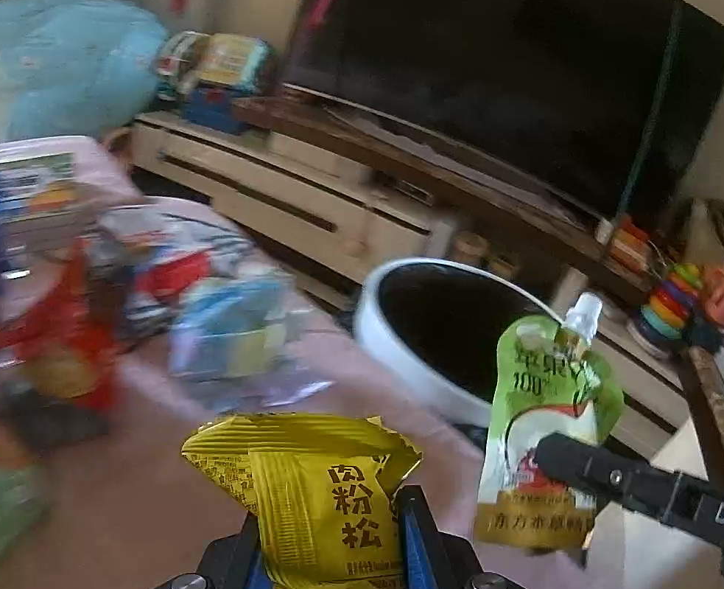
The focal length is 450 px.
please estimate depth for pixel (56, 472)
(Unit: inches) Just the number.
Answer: 6.7
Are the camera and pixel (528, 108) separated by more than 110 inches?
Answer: No.
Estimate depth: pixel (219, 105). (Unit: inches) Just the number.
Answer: 53.5
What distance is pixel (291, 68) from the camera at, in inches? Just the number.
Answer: 53.4
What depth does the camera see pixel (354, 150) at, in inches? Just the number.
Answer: 44.8
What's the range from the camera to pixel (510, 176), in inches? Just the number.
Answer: 45.8
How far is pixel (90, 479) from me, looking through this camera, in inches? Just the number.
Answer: 6.9
